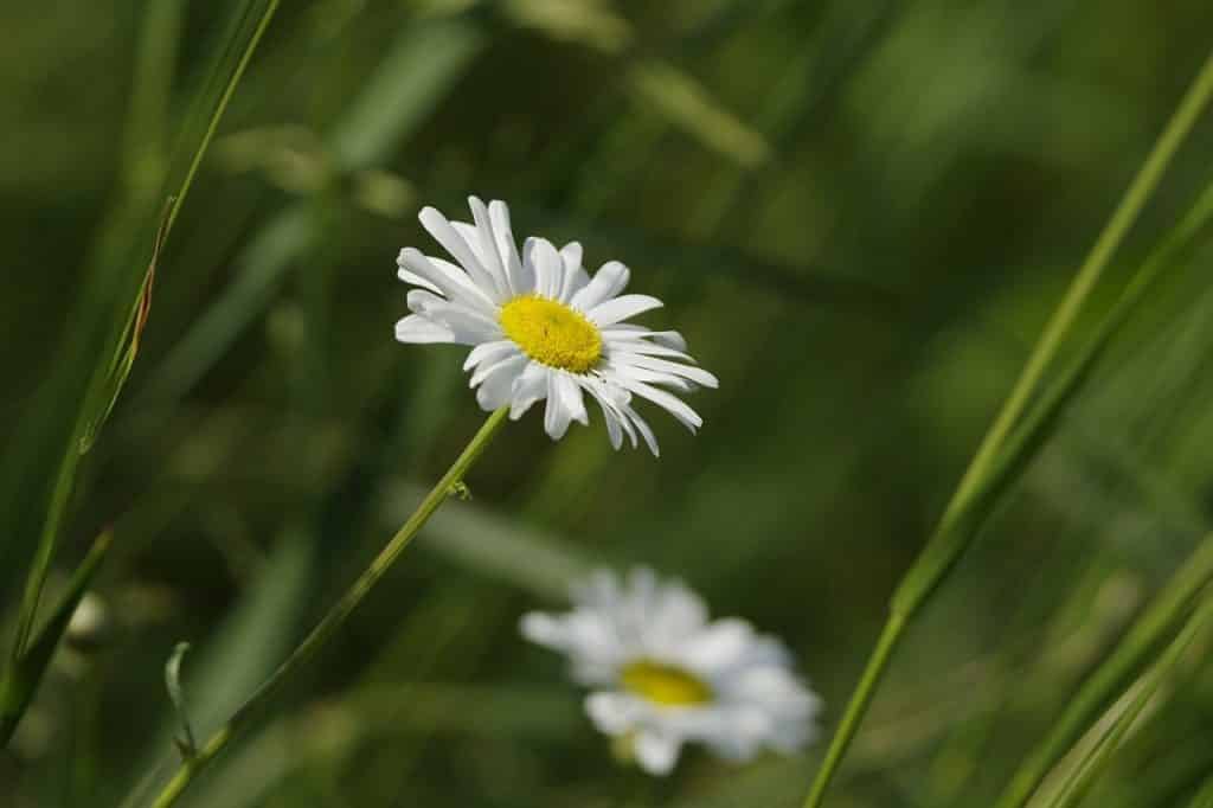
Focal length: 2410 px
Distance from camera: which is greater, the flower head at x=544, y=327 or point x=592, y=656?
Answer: It's point x=592, y=656.
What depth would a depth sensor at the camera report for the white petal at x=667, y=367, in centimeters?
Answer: I'd say 28.4 centimetres.
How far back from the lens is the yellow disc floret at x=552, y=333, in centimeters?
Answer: Its depth is about 28.0 centimetres.
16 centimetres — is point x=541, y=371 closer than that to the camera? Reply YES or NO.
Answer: NO
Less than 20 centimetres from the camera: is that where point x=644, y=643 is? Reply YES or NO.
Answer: NO
